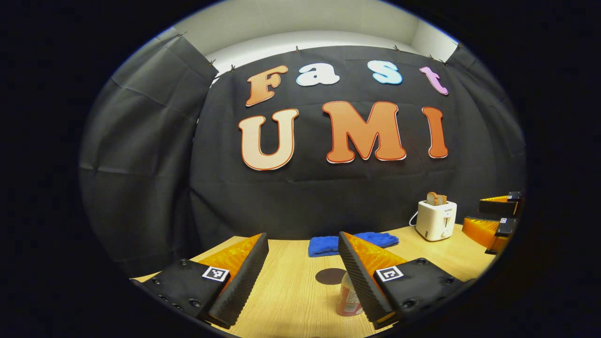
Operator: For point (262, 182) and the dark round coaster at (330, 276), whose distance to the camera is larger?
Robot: point (262, 182)
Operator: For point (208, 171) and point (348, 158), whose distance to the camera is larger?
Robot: point (208, 171)
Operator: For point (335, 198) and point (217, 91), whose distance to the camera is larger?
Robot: point (217, 91)
